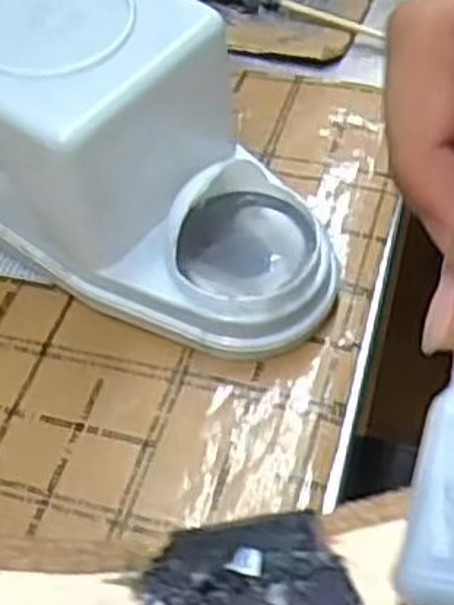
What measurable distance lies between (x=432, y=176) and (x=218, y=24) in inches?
8.41

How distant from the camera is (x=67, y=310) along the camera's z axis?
405 millimetres

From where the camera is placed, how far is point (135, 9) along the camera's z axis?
35.7cm

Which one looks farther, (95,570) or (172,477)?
(172,477)

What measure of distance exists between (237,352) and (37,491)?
98 mm

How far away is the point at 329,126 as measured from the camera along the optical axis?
461 millimetres

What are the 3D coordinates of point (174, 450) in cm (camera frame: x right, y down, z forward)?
(-2.1, 5.9, 35.8)

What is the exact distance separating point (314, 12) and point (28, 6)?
217mm

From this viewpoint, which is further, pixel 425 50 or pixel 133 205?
pixel 133 205

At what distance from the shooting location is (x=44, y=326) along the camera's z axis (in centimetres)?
40.1

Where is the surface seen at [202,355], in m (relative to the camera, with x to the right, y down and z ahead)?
(-0.011, 0.023, 0.381)

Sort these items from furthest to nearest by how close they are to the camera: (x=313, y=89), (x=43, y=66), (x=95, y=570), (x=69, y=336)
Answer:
(x=313, y=89), (x=69, y=336), (x=43, y=66), (x=95, y=570)

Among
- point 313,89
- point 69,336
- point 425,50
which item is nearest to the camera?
point 425,50

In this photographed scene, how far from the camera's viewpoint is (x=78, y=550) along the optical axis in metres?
0.144

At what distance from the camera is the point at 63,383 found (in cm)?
38.3

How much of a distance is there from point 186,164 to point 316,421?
123 mm

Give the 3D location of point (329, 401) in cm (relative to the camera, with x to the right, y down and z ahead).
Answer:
(4.2, 4.1, 36.5)

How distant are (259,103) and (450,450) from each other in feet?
1.206

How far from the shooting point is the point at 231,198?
1.311 feet

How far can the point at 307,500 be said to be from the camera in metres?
0.341

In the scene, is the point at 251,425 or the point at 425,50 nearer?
the point at 425,50

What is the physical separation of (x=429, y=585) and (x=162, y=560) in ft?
0.149

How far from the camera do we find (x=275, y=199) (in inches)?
15.53
